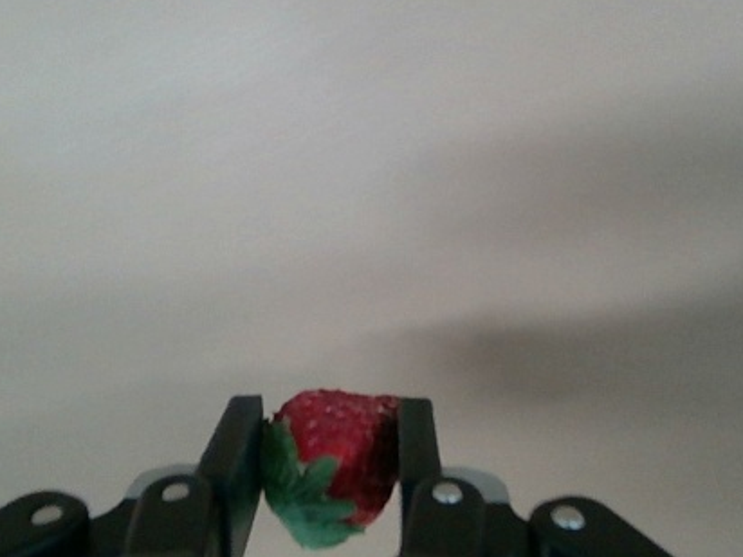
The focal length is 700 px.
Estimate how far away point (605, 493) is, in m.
0.23
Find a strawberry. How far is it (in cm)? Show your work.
Position in the image: (332, 438)
Edges: (330, 390), (330, 547)
Size in pixels = 547 − 390 = 157 px
Actual size ≈ 3.1 cm
Distance = focal length × actual size ÷ size in pixels = 700 × 3.1 ÷ 157 = 13.8 cm
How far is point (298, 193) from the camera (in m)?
0.23
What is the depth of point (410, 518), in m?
0.11
